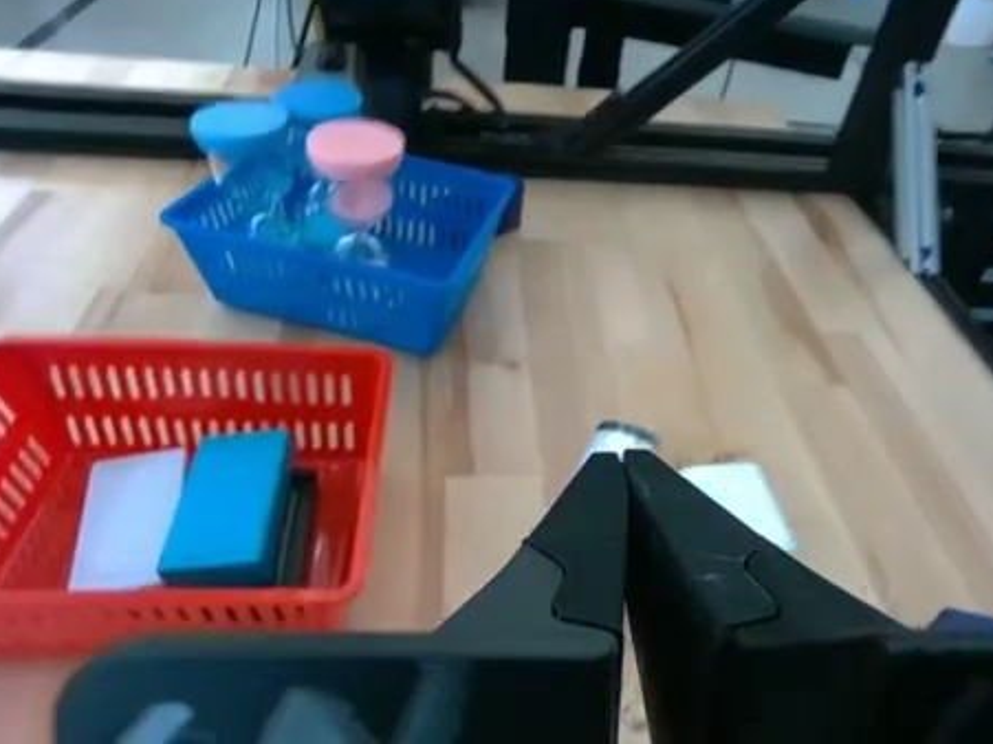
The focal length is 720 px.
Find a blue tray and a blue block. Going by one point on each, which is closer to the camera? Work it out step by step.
Blue tray: pixel (390, 304), depth ≈ 34.4 cm
Blue block: pixel (225, 533), depth ≈ 24.2 cm
Compare the depths: 24.2 < 34.4
Closer to the camera: blue block
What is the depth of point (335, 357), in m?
0.284
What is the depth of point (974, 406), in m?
0.389
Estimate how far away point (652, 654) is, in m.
0.082
